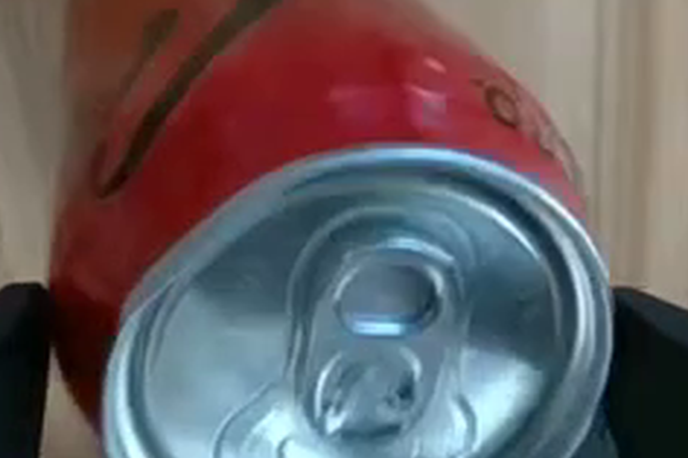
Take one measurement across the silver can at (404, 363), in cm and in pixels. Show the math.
True size ≈ 5.1 cm
Opposite edges: (109, 363), (607, 363)
Size in the image = 607 - 109 = 498 px
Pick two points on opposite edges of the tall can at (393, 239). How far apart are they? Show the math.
True size ≈ 5.4 cm
Opposite edges: (60, 217), (595, 253)
Size in the image = √((595 - 60)² + (253 - 217)²) = 536 px
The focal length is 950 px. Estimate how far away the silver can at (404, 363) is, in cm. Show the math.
Depth = focal length · true size / size in the image = 950 · 5.1 / 498 = 9.7 cm
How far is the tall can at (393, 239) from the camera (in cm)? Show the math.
Depth = focal length · true size / size in the image = 950 · 5.4 / 536 = 9.6 cm
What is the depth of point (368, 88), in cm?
8.9
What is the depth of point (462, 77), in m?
0.094
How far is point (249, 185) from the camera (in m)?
0.084
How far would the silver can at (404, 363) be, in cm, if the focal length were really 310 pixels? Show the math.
Depth = focal length · true size / size in the image = 310 · 5.1 / 498 = 3.2 cm
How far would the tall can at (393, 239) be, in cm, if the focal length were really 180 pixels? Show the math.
Depth = focal length · true size / size in the image = 180 · 5.4 / 536 = 1.8 cm
